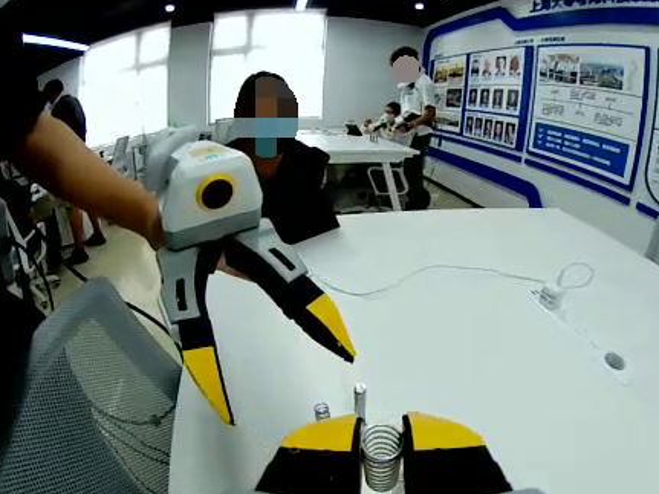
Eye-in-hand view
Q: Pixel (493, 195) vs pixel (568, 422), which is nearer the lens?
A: pixel (568, 422)
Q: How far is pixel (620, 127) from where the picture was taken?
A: 1.41 metres
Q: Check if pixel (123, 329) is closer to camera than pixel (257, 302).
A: yes
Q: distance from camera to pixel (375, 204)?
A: 2.71 metres
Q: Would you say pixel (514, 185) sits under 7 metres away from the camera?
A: yes
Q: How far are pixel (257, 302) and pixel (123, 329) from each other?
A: 0.24 metres
